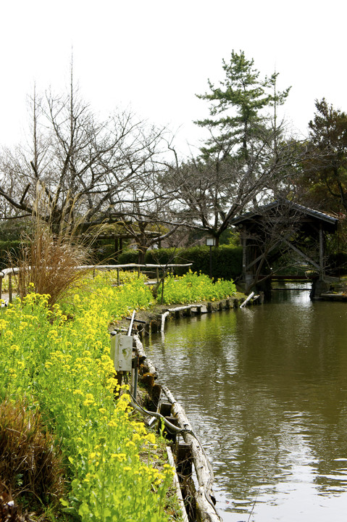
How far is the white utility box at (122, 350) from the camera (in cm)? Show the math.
Opposite edges: (120, 334), (120, 371)
Physical span ≈ 33.8 cm
Apparent span = 371 - 334 = 37 px
Focal length ≈ 560 px
Depth = focal length · physical span / apparent span = 560 · 33.8 / 37 = 511.6 cm
